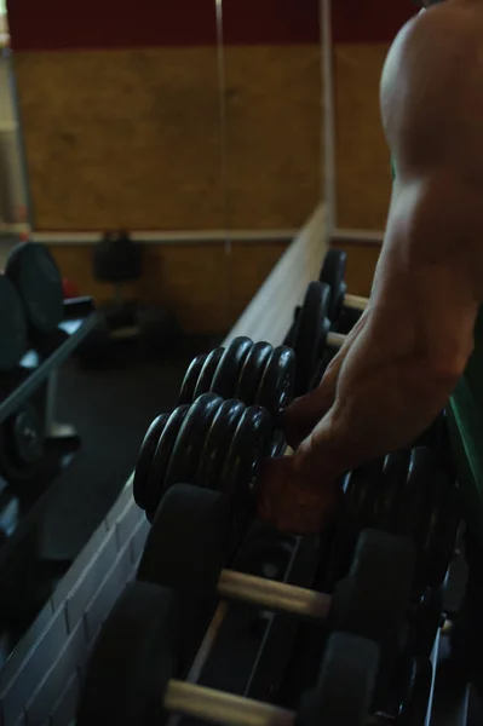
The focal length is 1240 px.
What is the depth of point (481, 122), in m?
1.283
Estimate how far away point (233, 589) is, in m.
1.494
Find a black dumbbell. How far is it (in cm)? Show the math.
Pixel: (161, 693)
Edge pixels: (88, 662), (372, 693)
Size in pixels = sqrt((372 - 88)^2 + (693 - 662)^2) = 286 px
Real size: about 31.0 cm
Distance = focal length * real size / size in pixels = 1240 * 31.0 / 286 = 134.4 cm
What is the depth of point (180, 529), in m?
1.439
